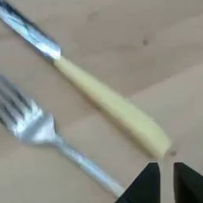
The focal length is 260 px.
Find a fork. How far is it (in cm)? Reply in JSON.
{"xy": [19, 117], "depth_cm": 17.5}
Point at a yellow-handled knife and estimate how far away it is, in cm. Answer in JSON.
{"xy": [102, 101], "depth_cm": 19.3}
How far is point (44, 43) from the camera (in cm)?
19.7
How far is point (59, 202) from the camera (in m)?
0.16
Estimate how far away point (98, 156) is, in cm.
17.9
